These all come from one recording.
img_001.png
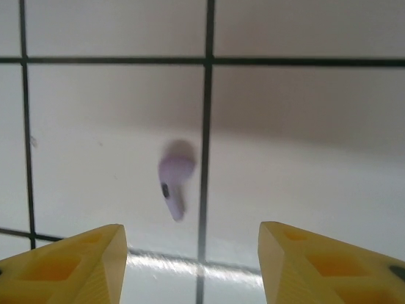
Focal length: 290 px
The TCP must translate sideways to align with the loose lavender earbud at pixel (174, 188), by 0.7 centimetres left.
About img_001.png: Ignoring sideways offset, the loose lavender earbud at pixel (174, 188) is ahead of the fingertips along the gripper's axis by 4.8 centimetres.
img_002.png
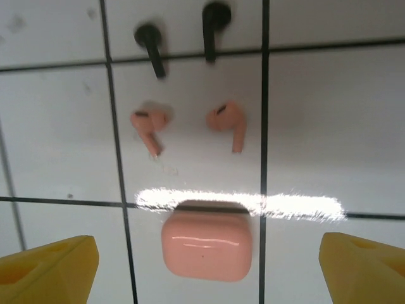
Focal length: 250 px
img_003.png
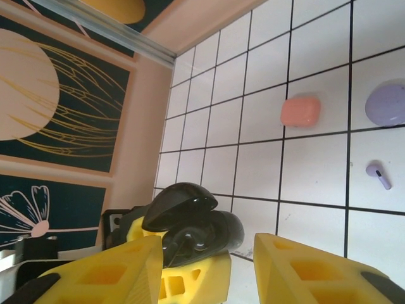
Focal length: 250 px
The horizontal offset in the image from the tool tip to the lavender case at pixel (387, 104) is 21.1 centimetres right.
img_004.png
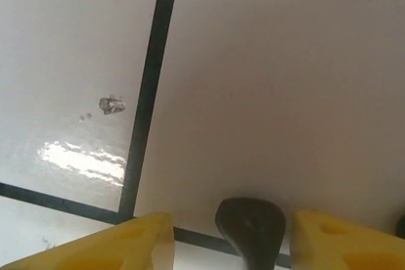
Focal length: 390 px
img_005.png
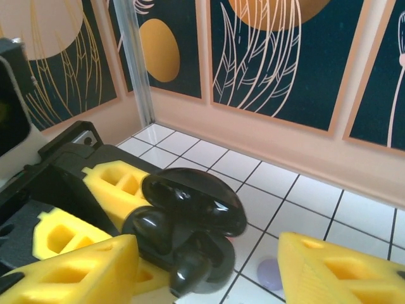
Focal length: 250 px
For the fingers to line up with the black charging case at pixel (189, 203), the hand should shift 0.7 centimetres left.
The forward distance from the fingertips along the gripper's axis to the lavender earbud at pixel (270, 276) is 20.7 centimetres.
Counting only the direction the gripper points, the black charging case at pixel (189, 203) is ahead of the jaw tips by 1.3 centimetres.
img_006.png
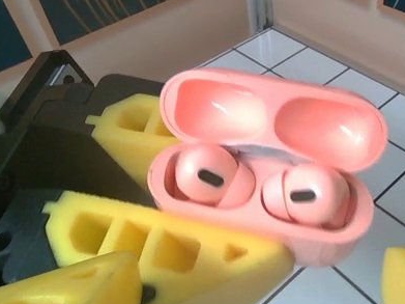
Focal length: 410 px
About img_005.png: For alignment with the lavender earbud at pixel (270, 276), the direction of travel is right.
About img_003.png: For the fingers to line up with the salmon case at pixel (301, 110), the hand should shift 14.5 centimetres right.
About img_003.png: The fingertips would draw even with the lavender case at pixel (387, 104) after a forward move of 21.4 centimetres.
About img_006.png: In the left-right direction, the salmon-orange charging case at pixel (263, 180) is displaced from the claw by 0.1 centimetres right.
